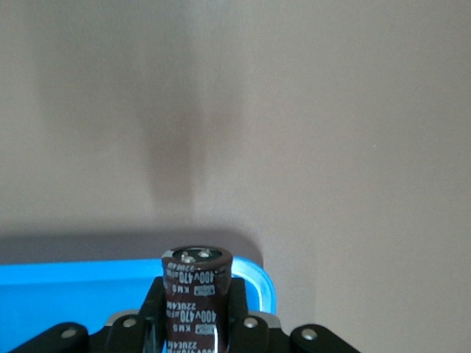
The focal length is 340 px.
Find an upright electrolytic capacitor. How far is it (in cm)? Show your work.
Pixel: (194, 305)
Edges: (165, 315), (226, 315)
Size in the image = 226 - 165 = 61 px
Physical size ≈ 2.4 cm
Distance = focal length * physical size / size in the image = 340 * 2.4 / 61 = 13.4 cm
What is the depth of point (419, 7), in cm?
24.7
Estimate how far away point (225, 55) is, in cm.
24.1
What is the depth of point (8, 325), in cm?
26.2
